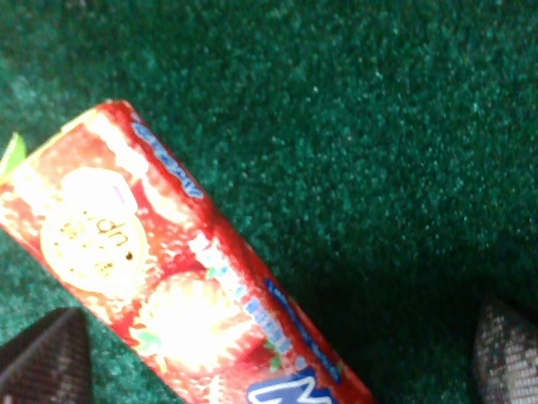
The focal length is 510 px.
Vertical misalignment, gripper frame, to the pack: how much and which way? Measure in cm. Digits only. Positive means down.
-2.4

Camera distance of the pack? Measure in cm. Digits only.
9.5

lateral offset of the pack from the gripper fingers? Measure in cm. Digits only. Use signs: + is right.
-2.4

